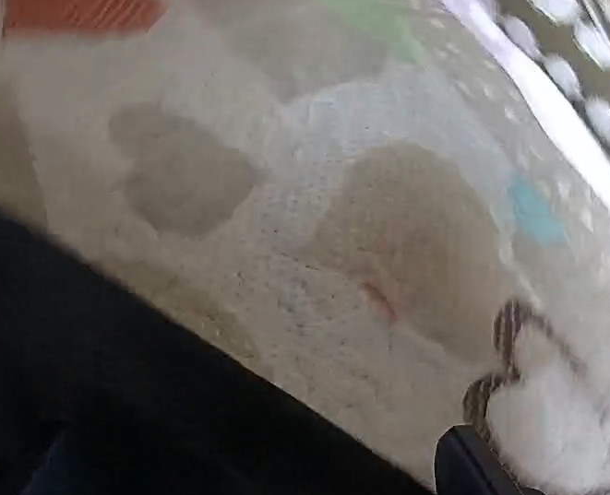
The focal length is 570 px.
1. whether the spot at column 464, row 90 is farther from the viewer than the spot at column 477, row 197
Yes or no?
Yes
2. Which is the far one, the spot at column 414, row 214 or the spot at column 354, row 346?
spot at column 414, row 214
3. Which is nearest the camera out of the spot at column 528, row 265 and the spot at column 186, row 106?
spot at column 186, row 106
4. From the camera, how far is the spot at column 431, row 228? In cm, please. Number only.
28.2
